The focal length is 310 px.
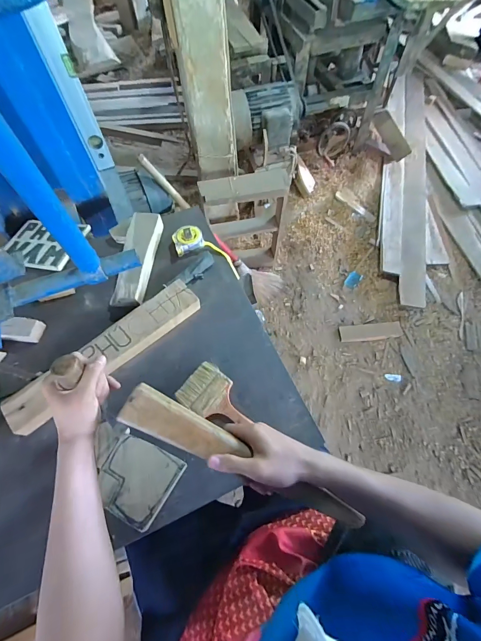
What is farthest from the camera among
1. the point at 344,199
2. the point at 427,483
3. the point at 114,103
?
the point at 114,103

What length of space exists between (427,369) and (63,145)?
1571 mm

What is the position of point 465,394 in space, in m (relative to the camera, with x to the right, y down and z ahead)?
(0.982, 0.325, 1.350)

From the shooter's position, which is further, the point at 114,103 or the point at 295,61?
the point at 114,103

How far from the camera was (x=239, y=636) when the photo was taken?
40.1 centimetres

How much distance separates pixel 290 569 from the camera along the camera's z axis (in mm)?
441

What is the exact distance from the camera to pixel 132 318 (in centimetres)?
62.3

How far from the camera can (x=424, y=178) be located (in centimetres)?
197.5

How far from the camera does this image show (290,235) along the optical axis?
177.5cm

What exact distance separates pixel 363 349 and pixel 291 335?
1.124ft

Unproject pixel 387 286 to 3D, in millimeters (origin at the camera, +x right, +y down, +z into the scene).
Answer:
(773, -177, 1624)

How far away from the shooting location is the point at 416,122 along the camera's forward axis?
2.15 meters

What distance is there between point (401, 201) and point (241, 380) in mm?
1724

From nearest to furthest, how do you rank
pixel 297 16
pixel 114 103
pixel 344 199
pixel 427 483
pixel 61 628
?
pixel 61 628, pixel 427 483, pixel 297 16, pixel 344 199, pixel 114 103

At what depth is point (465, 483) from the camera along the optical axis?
1.16 meters

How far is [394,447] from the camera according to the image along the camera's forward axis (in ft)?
4.01

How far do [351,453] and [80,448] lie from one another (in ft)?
3.61

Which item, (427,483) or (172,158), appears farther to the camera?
(172,158)

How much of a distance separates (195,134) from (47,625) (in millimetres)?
1270

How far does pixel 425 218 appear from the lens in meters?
1.75

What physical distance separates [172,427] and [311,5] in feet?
5.75

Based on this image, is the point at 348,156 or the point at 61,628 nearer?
the point at 61,628

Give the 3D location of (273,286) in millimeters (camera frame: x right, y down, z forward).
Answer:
(172, -175, 1604)
